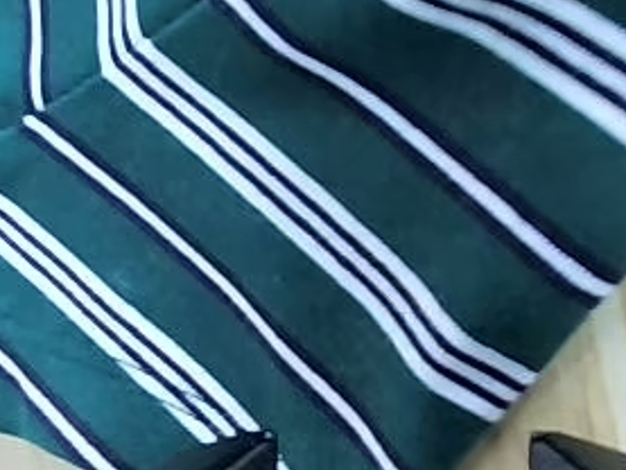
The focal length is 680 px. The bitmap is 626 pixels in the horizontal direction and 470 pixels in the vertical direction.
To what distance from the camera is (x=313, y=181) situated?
0.351 ft

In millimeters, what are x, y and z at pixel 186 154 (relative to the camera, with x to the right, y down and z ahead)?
(-20, -12, 119)

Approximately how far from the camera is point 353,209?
0.339 feet

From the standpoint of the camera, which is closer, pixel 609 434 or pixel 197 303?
pixel 609 434

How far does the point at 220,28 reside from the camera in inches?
4.48

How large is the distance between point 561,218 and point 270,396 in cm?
5.4

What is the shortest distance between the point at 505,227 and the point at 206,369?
0.057 meters

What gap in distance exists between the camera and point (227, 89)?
114 mm

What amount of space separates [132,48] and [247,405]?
0.063 meters

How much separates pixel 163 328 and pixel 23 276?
3.3cm

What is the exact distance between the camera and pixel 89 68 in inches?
5.21

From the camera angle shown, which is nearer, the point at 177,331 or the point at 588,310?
the point at 588,310

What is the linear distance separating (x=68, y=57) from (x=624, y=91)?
0.096 metres

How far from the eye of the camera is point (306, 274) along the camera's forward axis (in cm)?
10.8

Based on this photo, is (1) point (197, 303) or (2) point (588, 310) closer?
(2) point (588, 310)

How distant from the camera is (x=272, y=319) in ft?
0.366

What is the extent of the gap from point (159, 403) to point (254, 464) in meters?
0.039

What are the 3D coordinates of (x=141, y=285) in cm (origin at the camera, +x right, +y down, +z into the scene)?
(-3.0, 0.9, 12.4)

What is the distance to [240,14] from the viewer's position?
0.365 ft

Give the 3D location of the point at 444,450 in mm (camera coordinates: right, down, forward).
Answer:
(19, 32, 96)

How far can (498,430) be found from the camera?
3.75 inches
